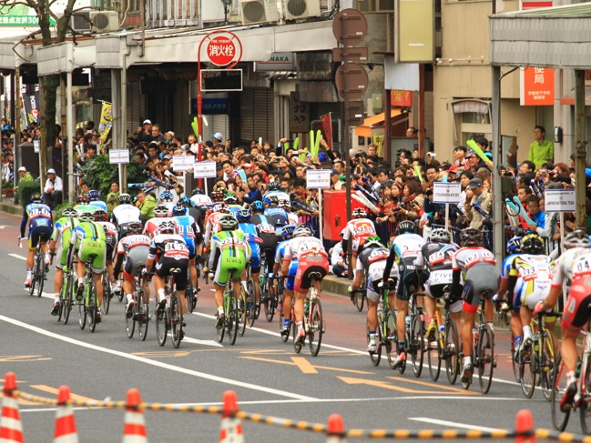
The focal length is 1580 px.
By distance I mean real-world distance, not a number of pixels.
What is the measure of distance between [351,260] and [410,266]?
879 centimetres

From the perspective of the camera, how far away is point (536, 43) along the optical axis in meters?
19.3

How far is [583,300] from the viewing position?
43.4ft

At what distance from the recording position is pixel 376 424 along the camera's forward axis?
13386 millimetres

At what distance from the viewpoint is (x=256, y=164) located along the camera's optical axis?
31.1 metres

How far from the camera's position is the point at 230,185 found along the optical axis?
94.7 feet

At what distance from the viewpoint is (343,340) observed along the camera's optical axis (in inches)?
809

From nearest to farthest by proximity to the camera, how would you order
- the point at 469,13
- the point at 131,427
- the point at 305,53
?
the point at 131,427 → the point at 469,13 → the point at 305,53

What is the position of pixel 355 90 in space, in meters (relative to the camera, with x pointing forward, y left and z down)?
(26.11, -0.99, -2.16)

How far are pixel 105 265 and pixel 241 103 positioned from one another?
28528mm

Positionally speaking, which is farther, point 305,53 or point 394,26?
point 305,53

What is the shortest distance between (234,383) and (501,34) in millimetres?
6386

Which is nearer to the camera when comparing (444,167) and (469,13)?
(444,167)

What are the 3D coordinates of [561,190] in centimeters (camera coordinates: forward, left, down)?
(1892, -318, -37)

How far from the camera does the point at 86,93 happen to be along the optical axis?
6371 centimetres

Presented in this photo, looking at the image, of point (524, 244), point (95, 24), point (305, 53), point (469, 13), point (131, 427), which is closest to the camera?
point (131, 427)

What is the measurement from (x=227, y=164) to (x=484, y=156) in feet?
27.6

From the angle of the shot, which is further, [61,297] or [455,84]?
[455,84]

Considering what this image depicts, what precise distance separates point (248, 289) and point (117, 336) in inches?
76.6

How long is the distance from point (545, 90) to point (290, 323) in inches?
491

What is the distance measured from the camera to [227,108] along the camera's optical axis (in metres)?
42.7

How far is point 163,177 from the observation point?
35113 millimetres

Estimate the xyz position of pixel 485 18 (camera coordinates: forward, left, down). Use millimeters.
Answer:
(32986, -3968, -4234)
